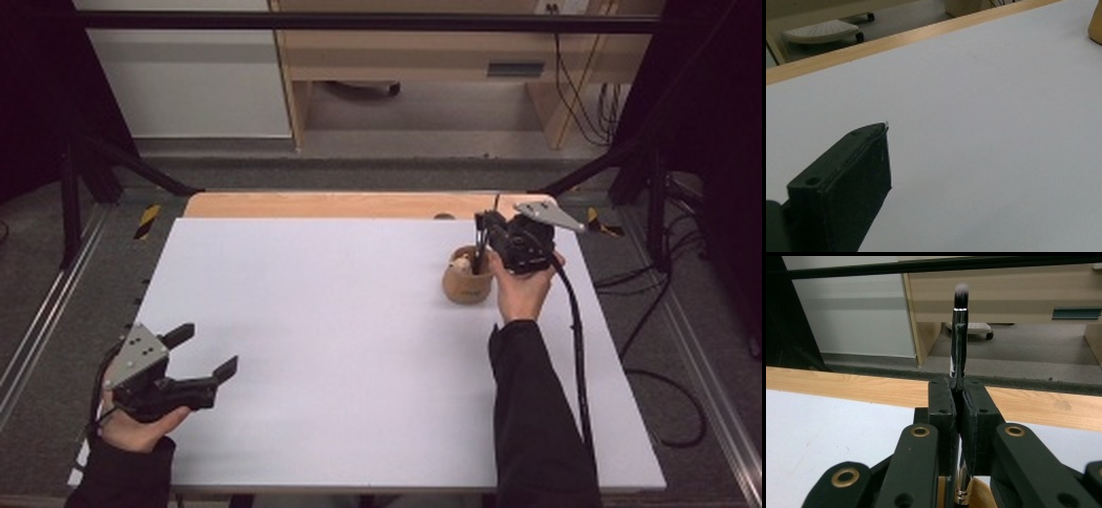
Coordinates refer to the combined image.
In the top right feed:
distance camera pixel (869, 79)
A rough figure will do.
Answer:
Pixel (869, 79) sits about 39 cm away.
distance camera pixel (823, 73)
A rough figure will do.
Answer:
Pixel (823, 73) sits about 42 cm away.
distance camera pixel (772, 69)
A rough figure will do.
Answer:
Pixel (772, 69) sits about 48 cm away.
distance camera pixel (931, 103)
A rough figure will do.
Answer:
Pixel (931, 103) sits about 34 cm away.
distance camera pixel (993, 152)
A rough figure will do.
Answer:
Pixel (993, 152) sits about 27 cm away.
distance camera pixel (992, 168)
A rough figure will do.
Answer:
Pixel (992, 168) sits about 25 cm away.
